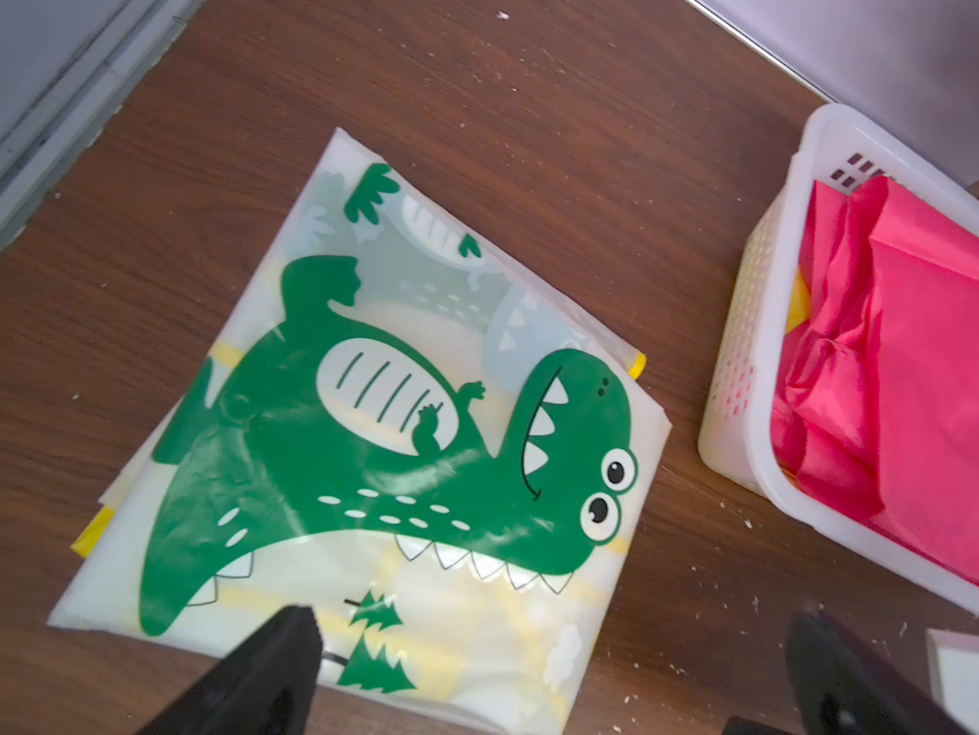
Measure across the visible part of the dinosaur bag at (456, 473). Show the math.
True size ~ 22.5 cm
Endpoints: (197, 378), (630, 537)
Size in pixels = sqrt((630 - 197)**2 + (537 - 378)**2) = 461 px
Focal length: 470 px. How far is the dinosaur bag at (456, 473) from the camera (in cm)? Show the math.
Depth = focal length * true size / size in pixels = 470 * 22.5 / 461 = 22.9 cm
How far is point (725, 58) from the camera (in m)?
0.469
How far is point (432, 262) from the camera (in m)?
0.233
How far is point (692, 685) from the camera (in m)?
0.299
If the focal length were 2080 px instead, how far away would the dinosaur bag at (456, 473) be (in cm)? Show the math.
Depth = focal length * true size / size in pixels = 2080 * 22.5 / 461 = 101.5 cm
